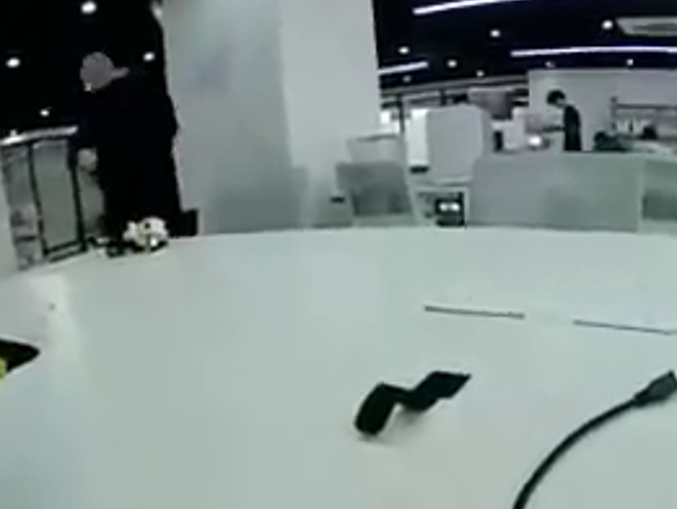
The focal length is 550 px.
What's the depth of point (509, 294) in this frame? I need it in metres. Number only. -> 0.656
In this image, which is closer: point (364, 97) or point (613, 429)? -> point (613, 429)
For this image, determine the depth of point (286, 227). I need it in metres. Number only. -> 3.173
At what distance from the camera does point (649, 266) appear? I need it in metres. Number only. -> 0.742
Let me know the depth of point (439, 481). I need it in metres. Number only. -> 0.286
